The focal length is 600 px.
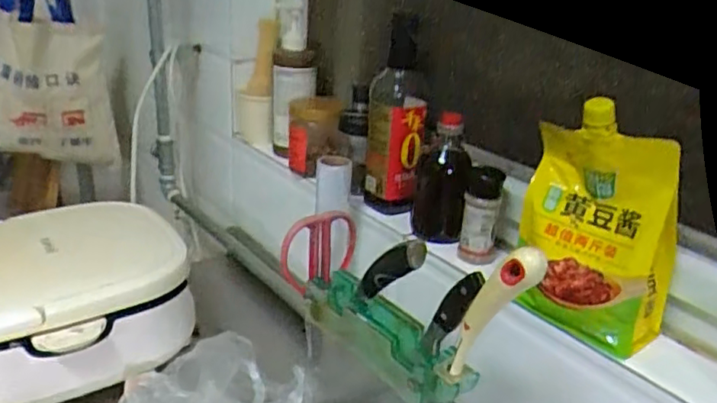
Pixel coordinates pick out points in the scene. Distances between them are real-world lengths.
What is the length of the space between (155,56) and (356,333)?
728 millimetres

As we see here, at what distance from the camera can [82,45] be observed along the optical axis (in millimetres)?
1152

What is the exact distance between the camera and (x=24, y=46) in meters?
1.201

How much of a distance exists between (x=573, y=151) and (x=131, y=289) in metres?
0.520

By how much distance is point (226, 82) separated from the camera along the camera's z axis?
3.268ft

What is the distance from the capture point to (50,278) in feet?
2.336

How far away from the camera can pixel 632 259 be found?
0.500m

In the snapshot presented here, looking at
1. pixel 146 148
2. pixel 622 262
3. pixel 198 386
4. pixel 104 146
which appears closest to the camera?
pixel 622 262

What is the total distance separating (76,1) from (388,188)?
51.41 inches

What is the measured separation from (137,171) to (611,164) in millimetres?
888

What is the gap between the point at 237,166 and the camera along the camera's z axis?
0.998 metres

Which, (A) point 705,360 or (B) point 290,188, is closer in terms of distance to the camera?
(A) point 705,360

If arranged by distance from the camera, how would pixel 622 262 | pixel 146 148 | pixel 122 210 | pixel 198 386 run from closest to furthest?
1. pixel 622 262
2. pixel 198 386
3. pixel 122 210
4. pixel 146 148

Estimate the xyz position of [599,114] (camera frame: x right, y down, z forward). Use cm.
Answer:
(19.4, -7.0, 48.3)

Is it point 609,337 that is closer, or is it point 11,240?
point 609,337

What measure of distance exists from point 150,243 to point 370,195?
29.7 cm

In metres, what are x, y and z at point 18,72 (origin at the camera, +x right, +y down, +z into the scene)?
(-0.690, -0.263, 1.220)

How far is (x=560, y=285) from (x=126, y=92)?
3.515 ft

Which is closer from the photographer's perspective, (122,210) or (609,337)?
(609,337)

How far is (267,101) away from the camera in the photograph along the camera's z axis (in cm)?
95.5

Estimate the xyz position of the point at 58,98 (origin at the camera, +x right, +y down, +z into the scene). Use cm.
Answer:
(-61.7, -21.1, 123.6)

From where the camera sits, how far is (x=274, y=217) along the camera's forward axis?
963 millimetres

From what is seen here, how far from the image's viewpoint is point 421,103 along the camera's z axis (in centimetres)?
67.9
